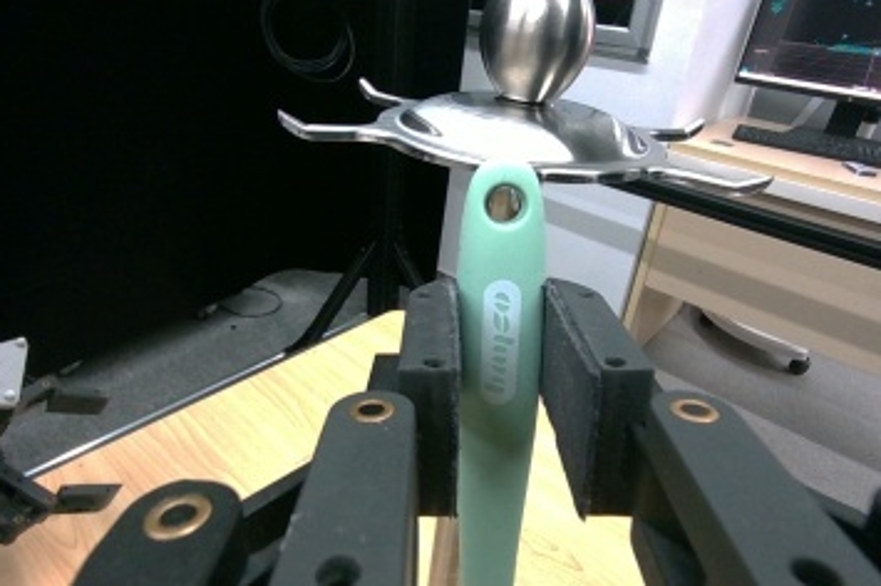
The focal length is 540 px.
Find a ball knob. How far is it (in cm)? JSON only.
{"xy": [537, 36], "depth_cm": 14.1}
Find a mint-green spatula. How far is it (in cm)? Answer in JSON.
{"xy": [500, 353], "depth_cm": 10.5}
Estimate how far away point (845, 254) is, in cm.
92.1
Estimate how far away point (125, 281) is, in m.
1.49
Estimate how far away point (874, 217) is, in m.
1.10
